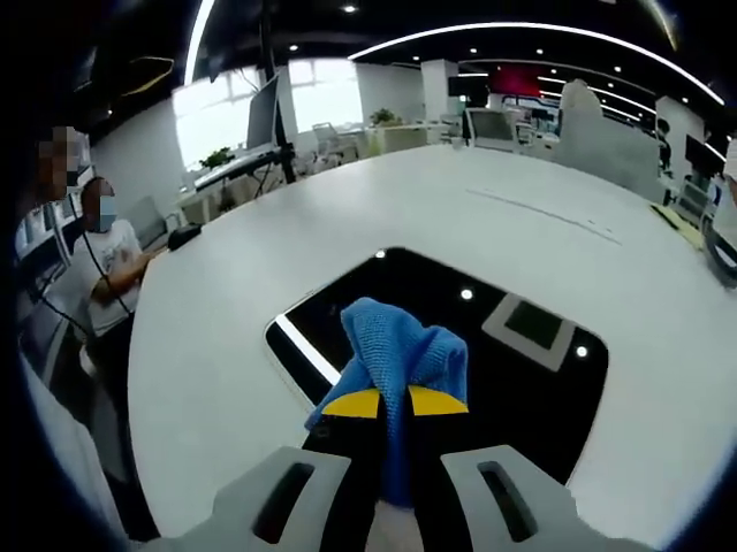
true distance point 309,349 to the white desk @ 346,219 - 22.8 cm
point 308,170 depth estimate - 409.0 cm
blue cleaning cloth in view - Yes
